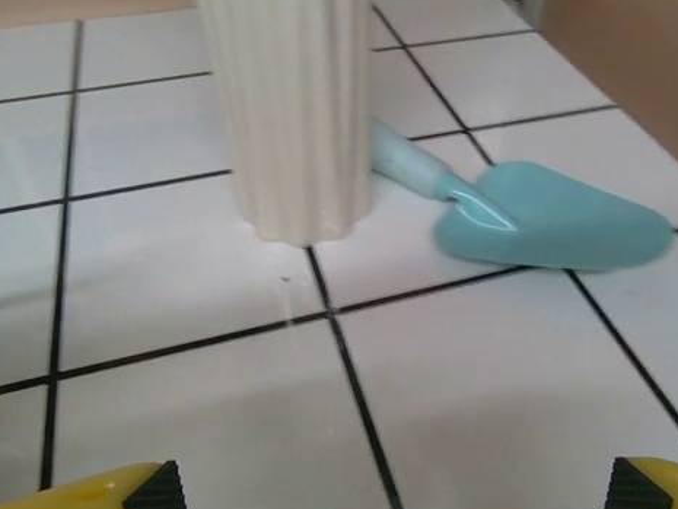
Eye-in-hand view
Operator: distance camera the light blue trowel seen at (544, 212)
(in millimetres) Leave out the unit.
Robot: 244
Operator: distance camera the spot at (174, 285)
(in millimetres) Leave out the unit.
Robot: 235
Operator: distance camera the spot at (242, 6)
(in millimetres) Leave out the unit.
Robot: 176
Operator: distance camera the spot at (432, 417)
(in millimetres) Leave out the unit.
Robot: 188
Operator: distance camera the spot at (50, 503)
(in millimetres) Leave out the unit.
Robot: 77
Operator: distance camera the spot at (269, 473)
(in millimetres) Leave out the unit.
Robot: 177
